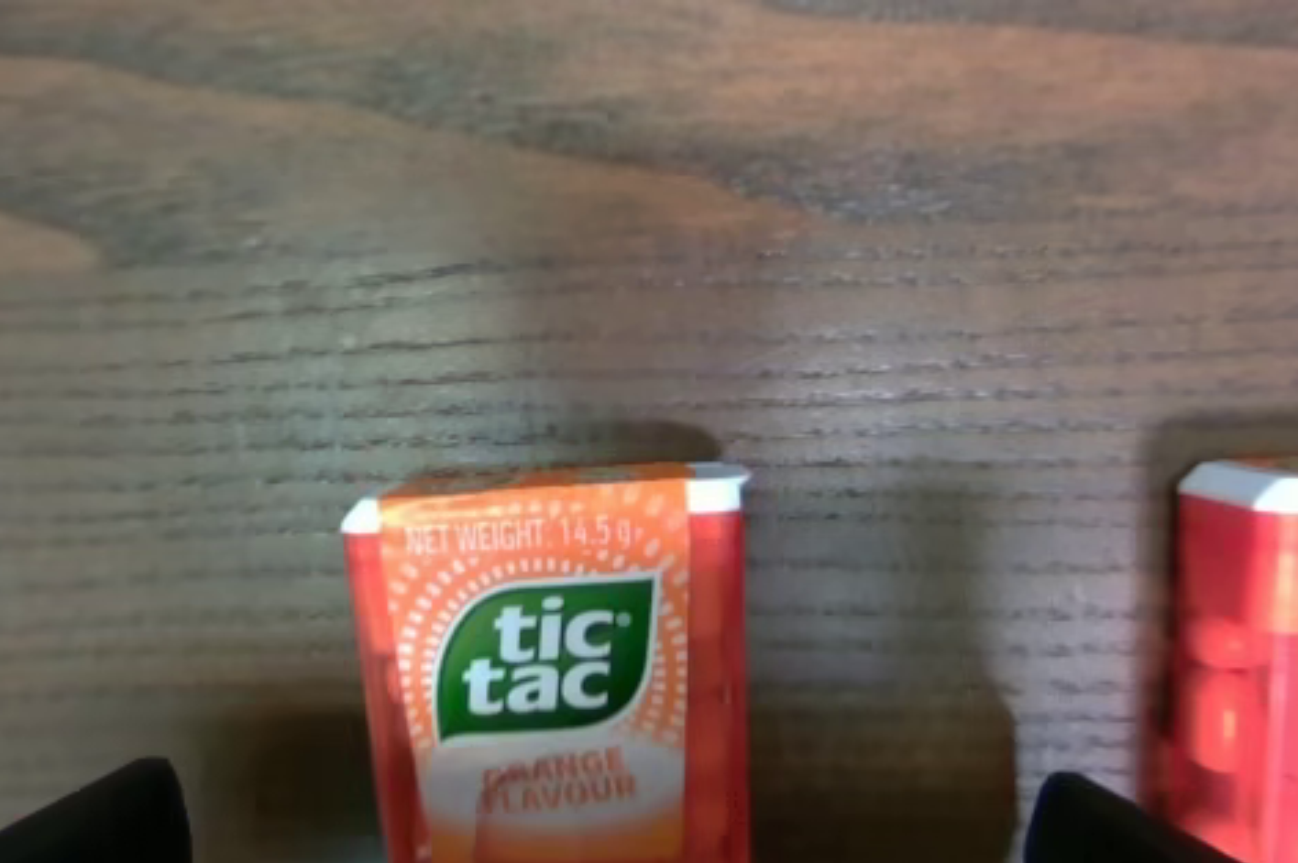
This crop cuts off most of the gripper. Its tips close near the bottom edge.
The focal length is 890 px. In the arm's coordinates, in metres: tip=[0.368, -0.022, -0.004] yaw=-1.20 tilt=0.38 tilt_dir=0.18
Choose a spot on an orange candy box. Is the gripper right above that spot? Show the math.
Orange candy box: pixel (551, 729)
Going straight down, the gripper lands at: (590, 826)
Offset right in the picture: about -0.004 m
Offset up in the picture: about 0.014 m
Picture right, in the arm's axes = (cos(yaw), sin(yaw)) = (cos(-1.20), sin(-1.20)) = (0.362, -0.932)
Picture up, in the arm's axes = (-sin(yaw), cos(yaw)) = (0.932, 0.362)
Move = offset right * picture right + offset up * picture up = -0.004 * (0.362, -0.932) + 0.014 * (0.932, 0.362) = (0.012, 0.009) m
Target = tip + move = (0.368, -0.022) + (0.012, 0.009) = (0.380, -0.013) m
Distance to move = sqrt(0.012^2 + 0.009^2) = 0.015 m
Lined up (within 0.02 m)? 0.015 < 0.02, so yes
